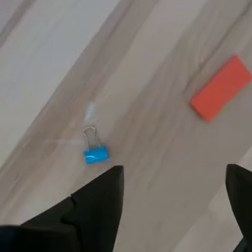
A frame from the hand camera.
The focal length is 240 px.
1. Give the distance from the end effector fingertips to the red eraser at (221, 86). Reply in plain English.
Roughly 0.085 m.
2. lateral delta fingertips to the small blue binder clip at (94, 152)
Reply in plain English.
Looks like 0.048 m to the left.
